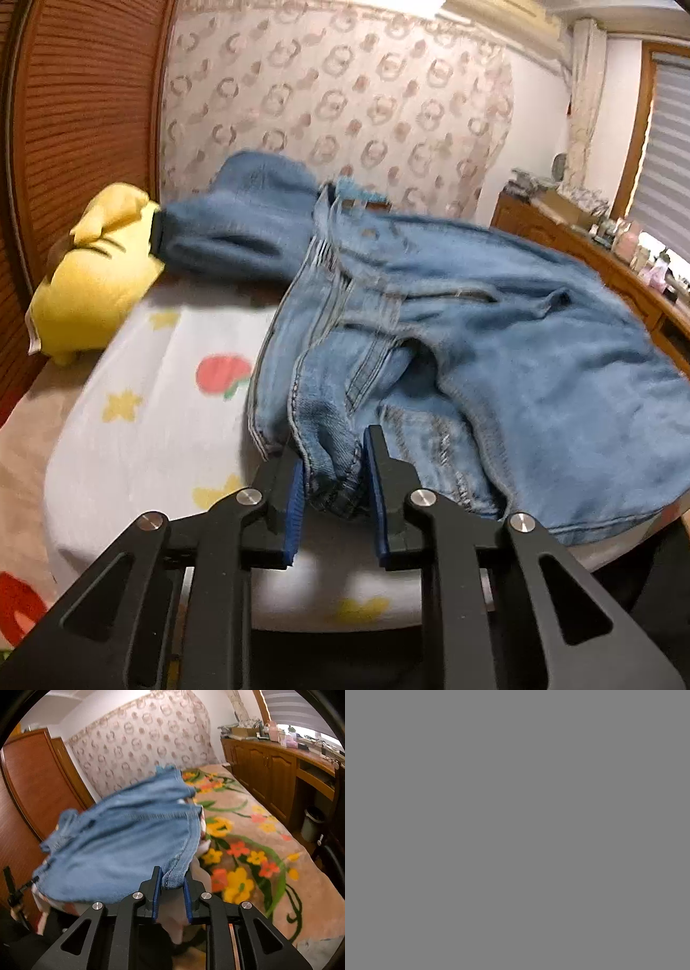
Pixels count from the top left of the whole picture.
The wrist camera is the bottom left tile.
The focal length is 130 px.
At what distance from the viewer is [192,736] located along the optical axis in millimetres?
1486

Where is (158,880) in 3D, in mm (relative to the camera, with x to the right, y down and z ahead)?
(-9, 31, 95)

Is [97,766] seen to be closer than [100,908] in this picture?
No

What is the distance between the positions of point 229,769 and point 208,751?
41.0 centimetres

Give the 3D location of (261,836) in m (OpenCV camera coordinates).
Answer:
(0.355, -0.004, 0.436)

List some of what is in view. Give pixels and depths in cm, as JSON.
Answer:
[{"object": "bed", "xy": [270, 841], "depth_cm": 41.0}]

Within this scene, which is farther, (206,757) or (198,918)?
(206,757)

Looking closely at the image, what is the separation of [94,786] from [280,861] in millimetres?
2540

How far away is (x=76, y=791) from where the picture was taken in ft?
4.121

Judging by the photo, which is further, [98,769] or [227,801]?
[98,769]

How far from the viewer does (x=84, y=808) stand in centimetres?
133.9

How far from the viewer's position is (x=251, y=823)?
0.503m

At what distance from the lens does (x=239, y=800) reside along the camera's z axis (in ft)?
2.122

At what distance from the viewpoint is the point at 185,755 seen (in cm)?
169.0

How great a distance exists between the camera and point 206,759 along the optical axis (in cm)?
170.7

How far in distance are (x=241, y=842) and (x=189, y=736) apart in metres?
1.793

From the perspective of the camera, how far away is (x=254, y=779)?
116.8 centimetres

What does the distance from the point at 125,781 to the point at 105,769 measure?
414mm
